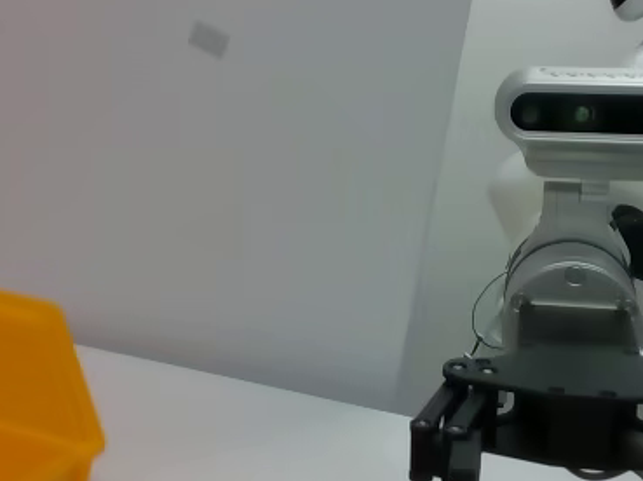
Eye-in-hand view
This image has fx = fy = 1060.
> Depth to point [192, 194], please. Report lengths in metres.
0.881
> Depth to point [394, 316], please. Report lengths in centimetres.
87.6
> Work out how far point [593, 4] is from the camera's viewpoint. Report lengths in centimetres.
262.8
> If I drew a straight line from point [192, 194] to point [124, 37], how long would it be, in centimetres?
13.8
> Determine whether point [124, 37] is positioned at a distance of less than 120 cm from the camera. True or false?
true
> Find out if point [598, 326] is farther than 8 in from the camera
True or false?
true
